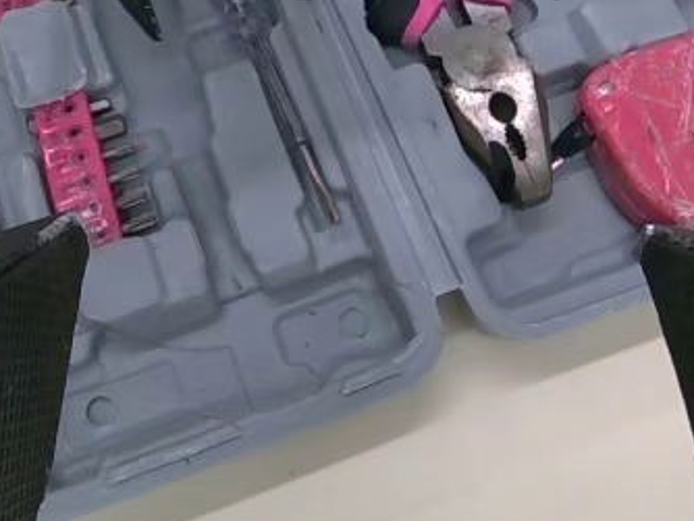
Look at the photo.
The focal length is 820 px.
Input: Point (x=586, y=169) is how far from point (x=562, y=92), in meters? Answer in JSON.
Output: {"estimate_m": 0.023}
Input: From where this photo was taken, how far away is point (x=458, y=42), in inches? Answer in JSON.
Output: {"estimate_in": 8.9}
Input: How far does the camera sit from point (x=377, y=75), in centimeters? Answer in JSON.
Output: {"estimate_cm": 21.9}
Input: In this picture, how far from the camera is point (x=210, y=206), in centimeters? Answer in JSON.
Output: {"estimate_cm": 22.0}
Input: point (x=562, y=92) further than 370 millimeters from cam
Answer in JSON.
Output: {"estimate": false}
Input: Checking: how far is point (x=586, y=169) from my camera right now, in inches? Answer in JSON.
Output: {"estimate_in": 9.1}
